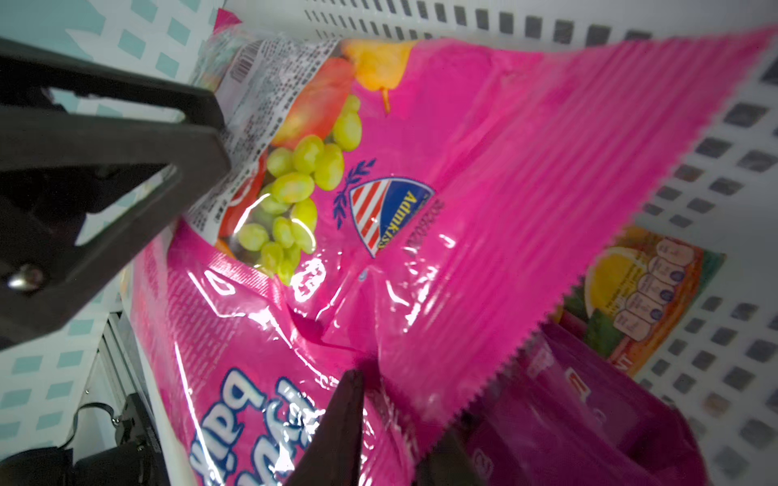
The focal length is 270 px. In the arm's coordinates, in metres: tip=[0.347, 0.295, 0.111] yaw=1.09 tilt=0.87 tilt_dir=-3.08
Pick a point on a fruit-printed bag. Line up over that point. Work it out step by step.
Fruit-printed bag: at (377, 248)
Spot straight below the gripper: (384, 390)
Gap right in the picture ≈ 0.007 m (measured parallel to the ground, though from here the point appears left of the landing spot)
Gap up in the picture ≈ 0.043 m
Picture right, in the arm's axes = (cos(yaw), sin(yaw)) = (cos(1.09), sin(1.09)) = (0.462, 0.887)
Picture up, in the arm's axes = (-sin(yaw), cos(yaw)) = (-0.887, 0.462)
Move = gap right × picture right + gap up × picture up = 0.007 × (0.462, 0.887) + 0.043 × (-0.887, 0.462) = (-0.035, 0.026) m
Target = tip + move = (0.347, 0.295) + (-0.035, 0.026) = (0.312, 0.321) m
Distance to move = √((-0.035)² + 0.026²) = 0.044 m
Lined up already (within 0.02 m)? 0.044 ≥ 0.02, so no
